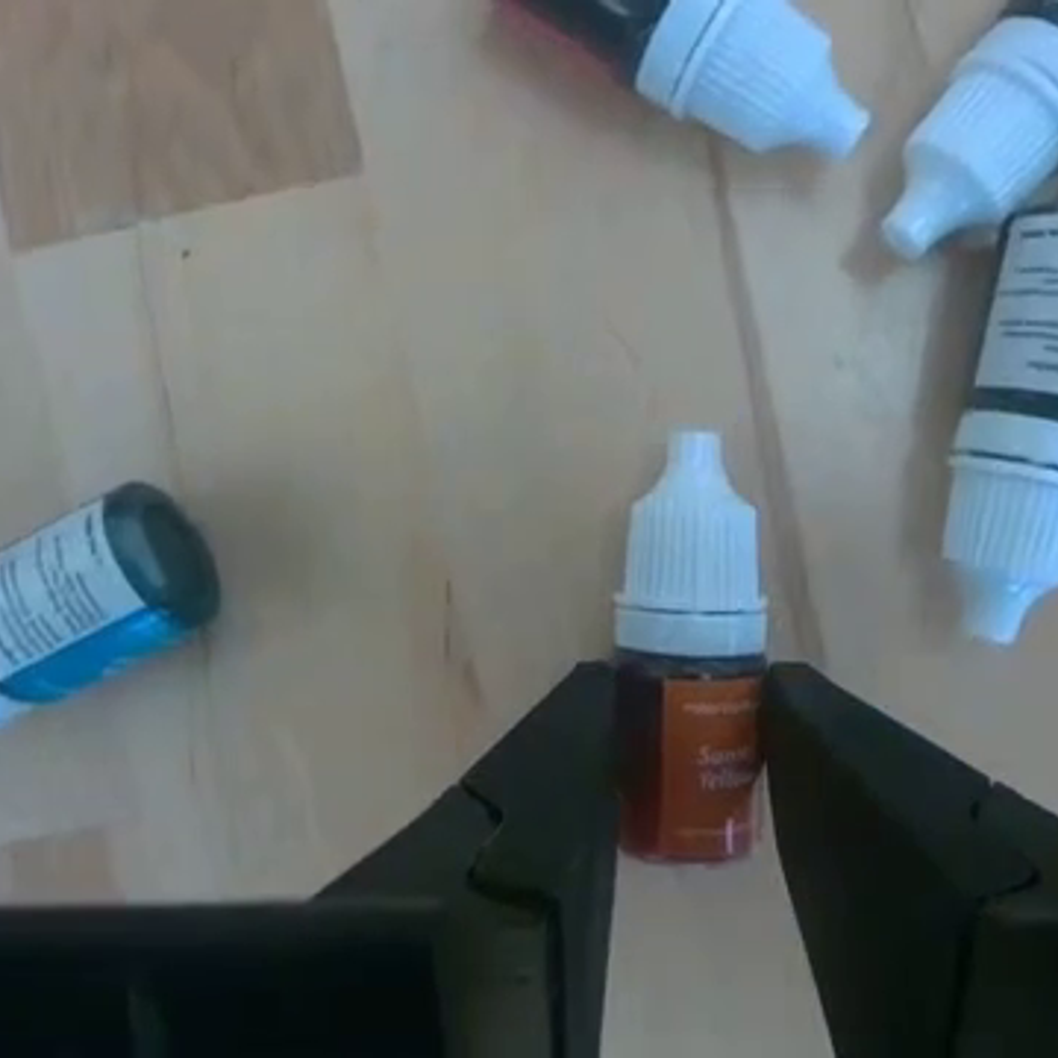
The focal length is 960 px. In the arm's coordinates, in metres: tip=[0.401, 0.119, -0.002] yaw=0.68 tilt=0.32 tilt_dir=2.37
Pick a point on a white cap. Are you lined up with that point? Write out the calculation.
White cap: at (692, 603)
Spot straight below the gripper: (692, 696)
Error right in the picture: about 0.000 m
Error up in the picture: about 0.011 m
Picture right, in the arm's axes = (cos(yaw), sin(yaw)) = (cos(0.68), sin(0.68)) = (0.778, 0.629)
Picture up, in the arm's axes = (-sin(yaw), cos(yaw)) = (-0.629, 0.778)
Move = error right * picture right + error up * picture up = 0.000 * (0.778, 0.629) + 0.011 * (-0.629, 0.778) = (-0.007, 0.009) m
Goal = tip + move = (0.401, 0.119) + (-0.007, 0.009) = (0.394, 0.128) m
Length of the move = sqrt((-0.007)^2 + 0.009^2) = 0.011 m
Lined up (within 0.02 m)? 0.011 < 0.02, so yes
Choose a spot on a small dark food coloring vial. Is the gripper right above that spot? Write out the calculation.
Small dark food coloring vial: at (98, 589)
Spot straight below the gripper: (692, 696)
Error right in the picture: about -0.065 m
Error up in the picture: about 0.012 m
Picture right, in the arm's axes = (cos(yaw), sin(yaw)) = (cos(0.68), sin(0.68)) = (0.778, 0.629)
Picture up, in the arm's axes = (-sin(yaw), cos(yaw)) = (-0.629, 0.778)
Move = error right * picture right + error up * picture up = -0.065 * (0.778, 0.629) + 0.012 * (-0.629, 0.778) = (-0.058, -0.032) m
Goal = tip + move = (0.401, 0.119) + (-0.058, -0.032) = (0.343, 0.087) m
Length of the move = sqrt((-0.058)^2 + (-0.032)^2) = 0.066 m
Lined up (within 0.02 m)? 0.066 >= 0.02, so no
